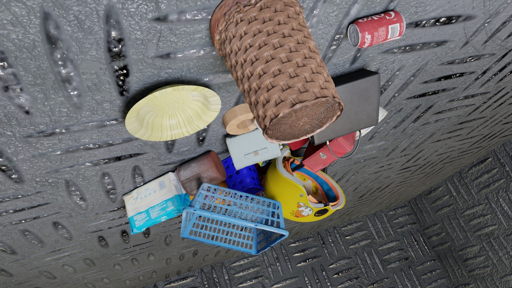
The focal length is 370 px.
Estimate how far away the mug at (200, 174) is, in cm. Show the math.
Opposite edges: (180, 183), (222, 162)
Actual size ≈ 12.7 cm
Size in the image = √((222 − 180)² + (183 − 162)²) = 47 px
Distance from the camera = focal length × actual size / size in the image = 370 × 12.7 / 47 = 100.0 cm
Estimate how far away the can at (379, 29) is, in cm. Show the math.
Opposite edges: (348, 37), (405, 21)
Actual size ≈ 11.3 cm
Size in the image = √((405 − 348)² + (37 − 21)²) = 59 px
Distance from the camera = focal length × actual size / size in the image = 370 × 11.3 / 59 = 70.9 cm
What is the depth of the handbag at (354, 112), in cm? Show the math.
Opposite edges: (379, 73), (312, 144)
Actual size ≈ 22.9 cm
Size in the image = √((379 − 312)² + (144 − 73)²) = 98 px
Distance from the camera = focal length × actual size / size in the image = 370 × 22.9 / 98 = 86.5 cm
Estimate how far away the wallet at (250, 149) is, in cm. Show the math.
Opposite edges: (232, 159), (279, 144)
Actual size ≈ 12.6 cm
Size in the image = √((279 − 232)² + (159 − 144)²) = 49 px
Distance from the camera = focal length × actual size / size in the image = 370 × 12.6 / 49 = 95.1 cm
